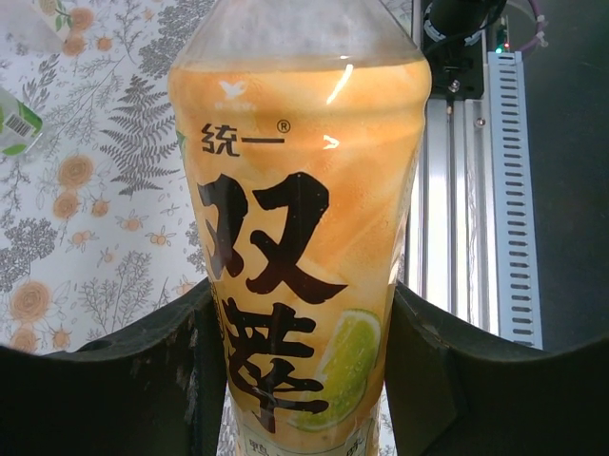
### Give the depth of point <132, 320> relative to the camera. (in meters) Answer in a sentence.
Looking through the camera, point <132, 320> is about 0.37 meters away.

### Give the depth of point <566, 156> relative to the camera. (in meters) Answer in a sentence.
Looking through the camera, point <566, 156> is about 0.41 meters away.

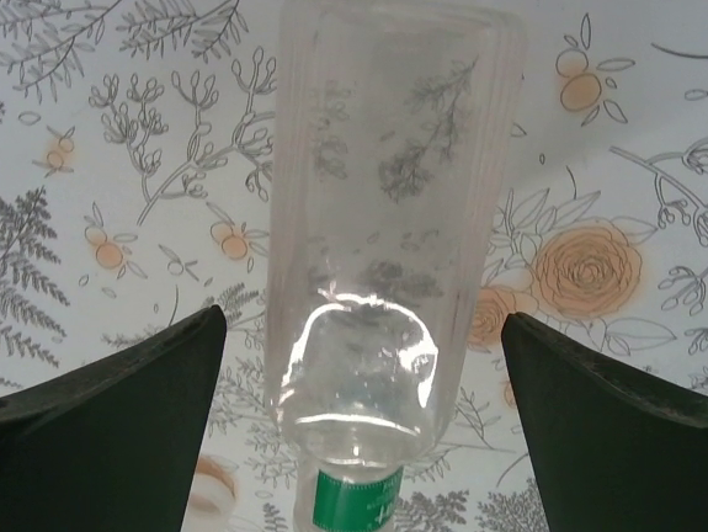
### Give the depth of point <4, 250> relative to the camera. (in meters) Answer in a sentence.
Looking through the camera, point <4, 250> is about 0.22 meters away.

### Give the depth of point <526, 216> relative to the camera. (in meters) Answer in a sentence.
Looking through the camera, point <526, 216> is about 0.17 meters away.

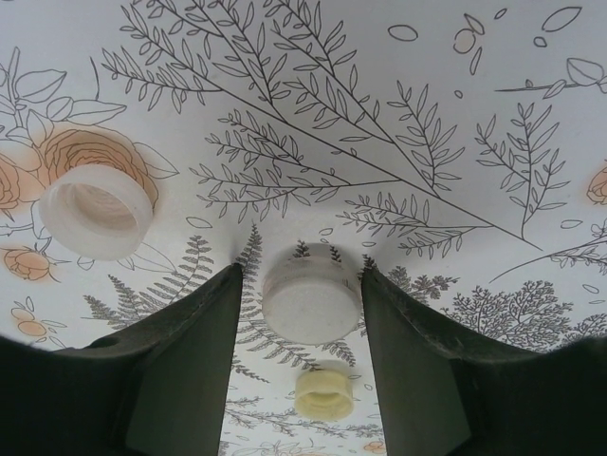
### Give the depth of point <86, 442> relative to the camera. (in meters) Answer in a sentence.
Looking through the camera, point <86, 442> is about 0.05 meters away.

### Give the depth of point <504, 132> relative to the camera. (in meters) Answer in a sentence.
Looking through the camera, point <504, 132> is about 0.11 meters away.

